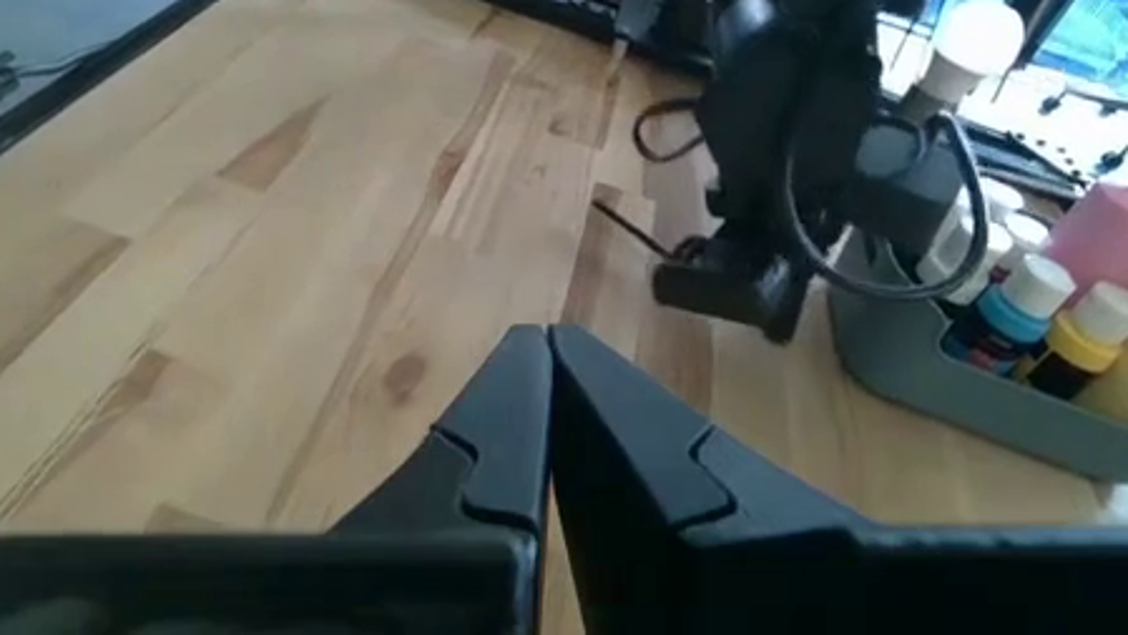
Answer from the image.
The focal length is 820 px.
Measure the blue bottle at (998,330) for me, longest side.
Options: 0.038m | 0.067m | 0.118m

0.067m

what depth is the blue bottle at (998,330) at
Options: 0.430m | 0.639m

0.430m

